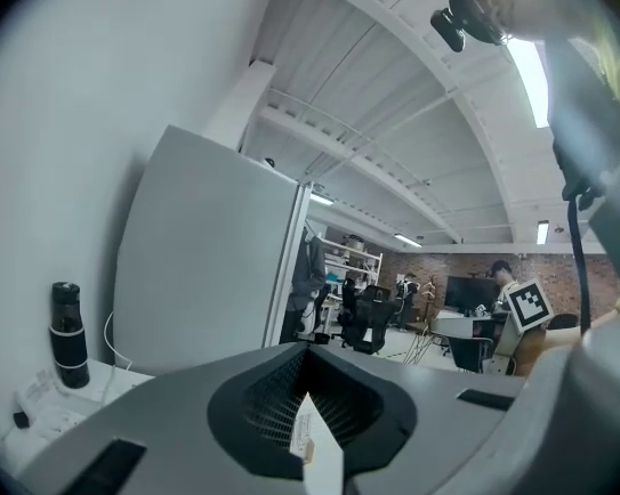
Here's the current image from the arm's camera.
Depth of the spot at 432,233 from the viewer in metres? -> roughly 3.82 m
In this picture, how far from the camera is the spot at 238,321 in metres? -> roughly 0.52 m
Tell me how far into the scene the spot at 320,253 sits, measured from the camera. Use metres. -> roughly 1.33 m
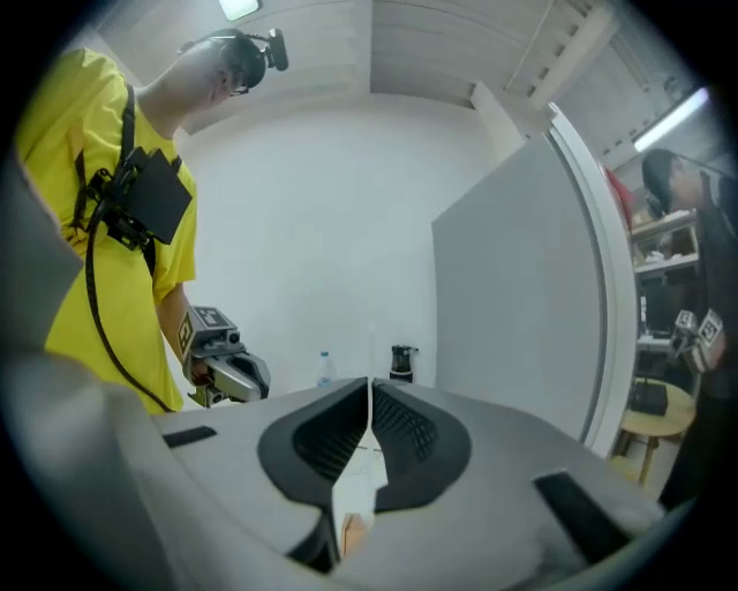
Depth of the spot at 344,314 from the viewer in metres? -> roughly 0.69 m
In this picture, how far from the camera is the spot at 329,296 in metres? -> roughly 0.70 m
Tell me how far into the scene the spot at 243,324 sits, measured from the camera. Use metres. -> roughly 0.66 m
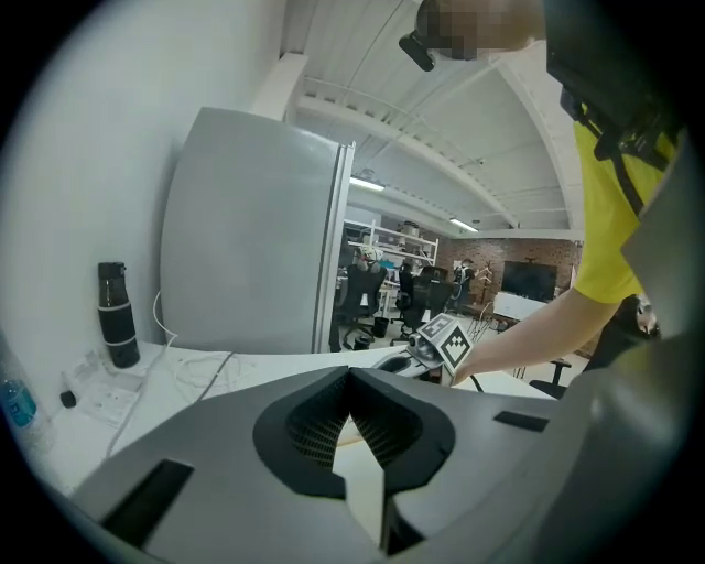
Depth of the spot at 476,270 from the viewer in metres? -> roughly 3.82 m
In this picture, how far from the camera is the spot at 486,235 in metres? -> roughly 3.63 m
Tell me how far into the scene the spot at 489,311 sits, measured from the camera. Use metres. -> roughly 1.60 m
